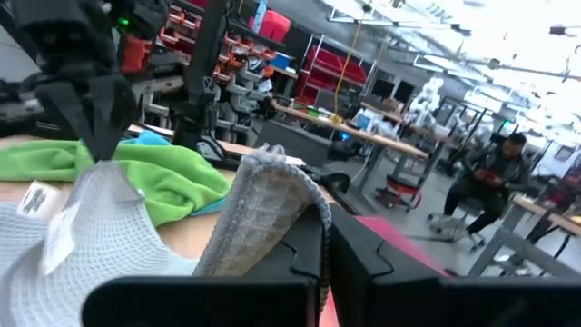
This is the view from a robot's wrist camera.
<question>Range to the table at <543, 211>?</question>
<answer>About 210.3 centimetres.</answer>
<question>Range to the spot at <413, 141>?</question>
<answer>About 377.1 centimetres.</answer>
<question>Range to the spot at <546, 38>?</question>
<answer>About 401.4 centimetres.</answer>
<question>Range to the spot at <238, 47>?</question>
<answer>About 219.2 centimetres.</answer>
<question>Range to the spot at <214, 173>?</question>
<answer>About 49.7 centimetres.</answer>
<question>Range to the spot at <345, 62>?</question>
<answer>About 492.1 centimetres.</answer>
